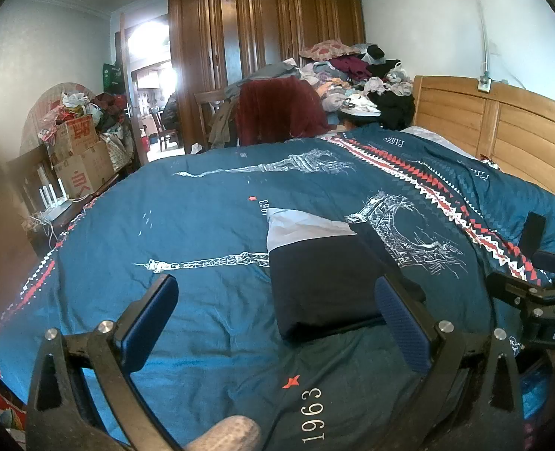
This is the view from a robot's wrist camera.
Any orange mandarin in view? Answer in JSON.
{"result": false}
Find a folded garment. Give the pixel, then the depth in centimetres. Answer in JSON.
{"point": [323, 276], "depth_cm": 40.4}
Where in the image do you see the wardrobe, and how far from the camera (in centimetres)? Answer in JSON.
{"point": [263, 44], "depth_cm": 163.2}
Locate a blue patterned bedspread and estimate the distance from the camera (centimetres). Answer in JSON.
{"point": [203, 220], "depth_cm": 64.4}
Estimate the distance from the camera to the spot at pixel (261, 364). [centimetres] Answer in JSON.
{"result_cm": 30.1}
